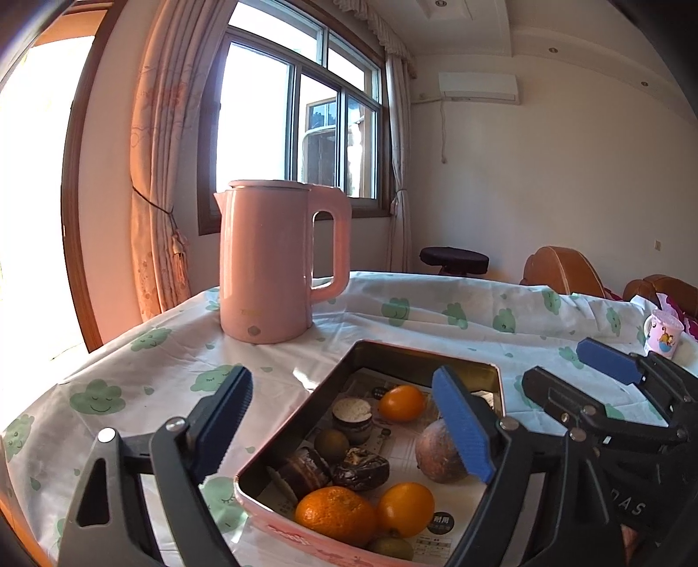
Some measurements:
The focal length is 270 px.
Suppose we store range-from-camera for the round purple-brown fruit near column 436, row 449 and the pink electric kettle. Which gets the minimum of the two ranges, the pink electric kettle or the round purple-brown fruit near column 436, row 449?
the round purple-brown fruit
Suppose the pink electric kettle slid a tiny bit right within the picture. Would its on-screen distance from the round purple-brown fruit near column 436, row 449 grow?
no
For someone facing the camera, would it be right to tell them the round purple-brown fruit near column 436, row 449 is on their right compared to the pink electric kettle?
no
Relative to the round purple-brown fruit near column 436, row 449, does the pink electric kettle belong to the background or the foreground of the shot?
the background
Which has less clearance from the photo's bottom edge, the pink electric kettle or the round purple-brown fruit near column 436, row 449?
the round purple-brown fruit
